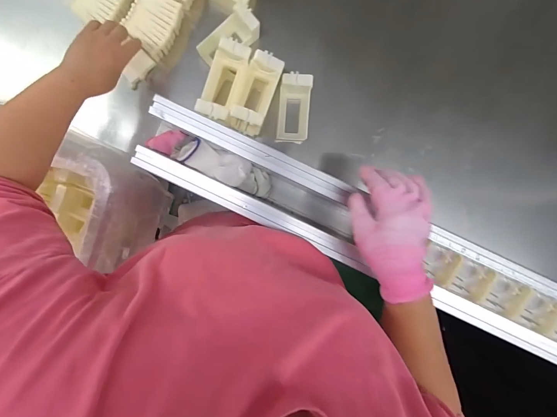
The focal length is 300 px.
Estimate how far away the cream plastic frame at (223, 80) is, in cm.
45.7
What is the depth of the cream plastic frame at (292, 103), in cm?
50.3
